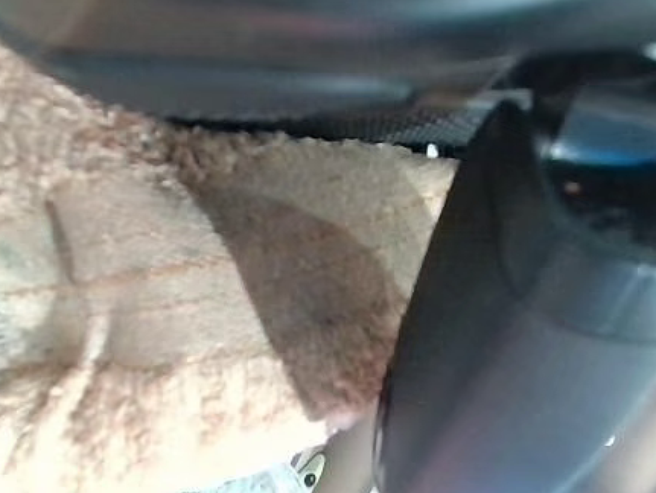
As far as I can tell, point (47,200) is 106 mm from the camera.
Measured in 3D, the distance from point (411,428) to point (401,55) is 64 mm.
As for point (300,142) and point (215,110), the farther away is point (300,142).
The depth of point (411,428) is 84 mm.
From the viewpoint of this photo, point (507,294) is 60 mm away.
From the viewpoint of this photo, point (289,82) is 60 mm away.
